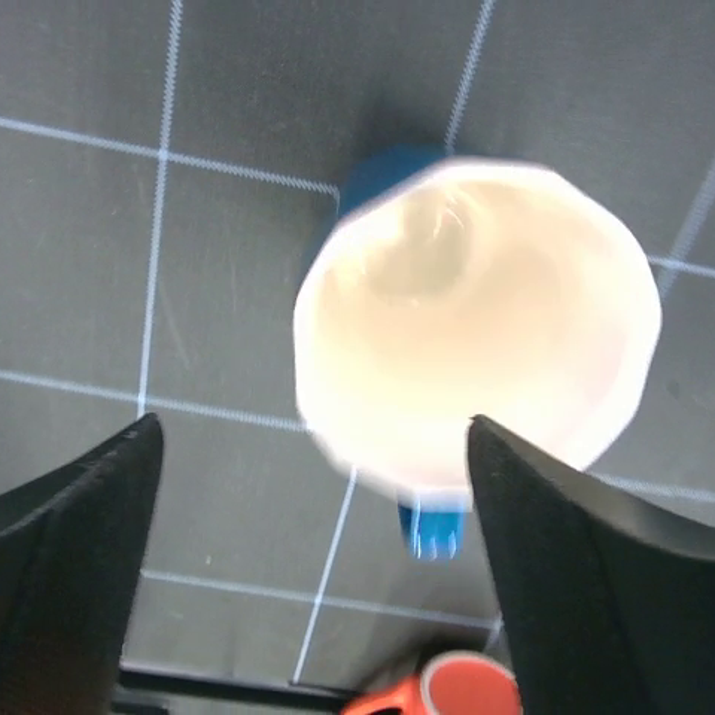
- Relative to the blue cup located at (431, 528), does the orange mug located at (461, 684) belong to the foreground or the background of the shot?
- the background
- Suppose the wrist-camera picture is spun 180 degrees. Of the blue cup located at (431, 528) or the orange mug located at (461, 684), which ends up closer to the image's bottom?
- the blue cup
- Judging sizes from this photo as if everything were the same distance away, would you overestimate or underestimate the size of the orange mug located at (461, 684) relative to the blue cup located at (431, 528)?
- underestimate
